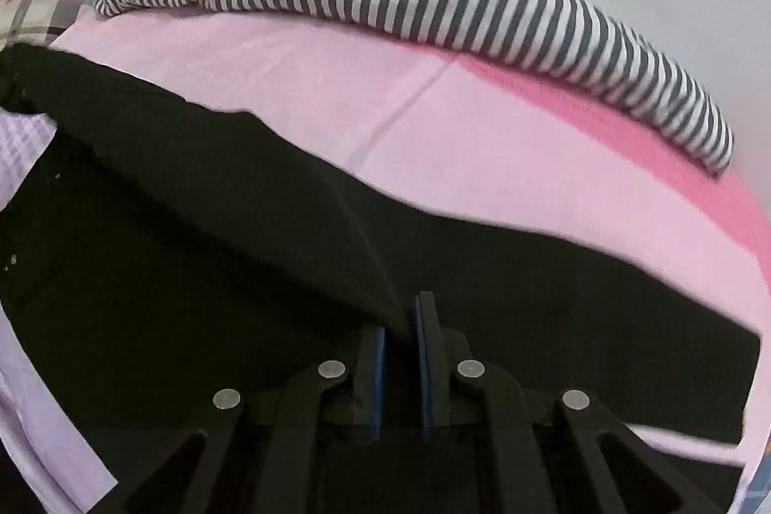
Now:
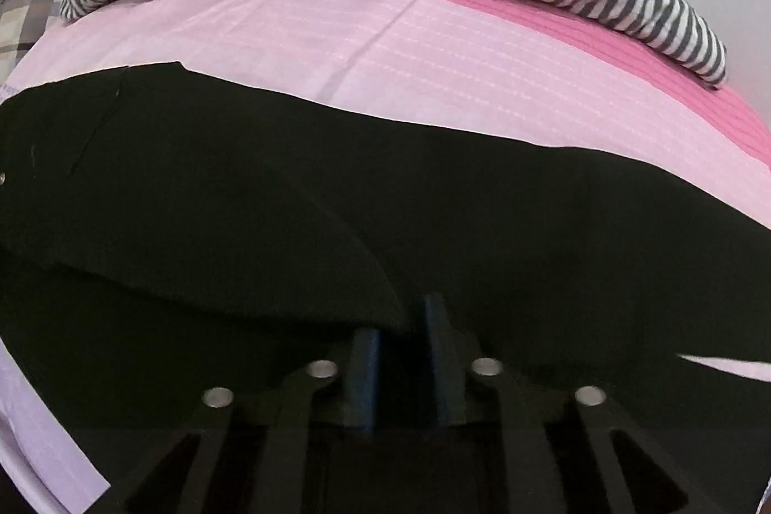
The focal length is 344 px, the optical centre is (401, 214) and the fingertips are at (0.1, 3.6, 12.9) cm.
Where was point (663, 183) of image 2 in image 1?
[646, 276]
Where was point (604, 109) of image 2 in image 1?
[602, 200]
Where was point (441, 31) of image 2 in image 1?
[464, 110]
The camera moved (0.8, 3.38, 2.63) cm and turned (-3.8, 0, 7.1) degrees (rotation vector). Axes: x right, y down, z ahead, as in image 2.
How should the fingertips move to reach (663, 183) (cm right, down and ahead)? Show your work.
Match in image 1: (646, 276)
Lens distortion: too large to triangulate
Depth by eye: about 15.4 cm
Right of the camera: about 15.0 cm
Down from the camera: about -1.8 cm
Offset = (right, down, depth) - fingertips = (15.0, -1.8, 15.4) - (0.1, 3.6, 12.9) = (14.9, -5.4, 2.5) cm
Would the fingertips close on that exact spot? no
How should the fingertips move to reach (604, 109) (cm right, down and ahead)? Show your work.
Match in image 1: (602, 200)
Lens distortion: too large to triangulate
Depth by eye: about 21.8 cm
Right of the camera: about 15.3 cm
Down from the camera: about -7.9 cm
Offset = (right, down, depth) - fingertips = (15.3, -7.9, 21.8) - (0.1, 3.6, 12.9) = (15.2, -11.5, 8.9) cm
Would the fingertips close on that exact spot? no
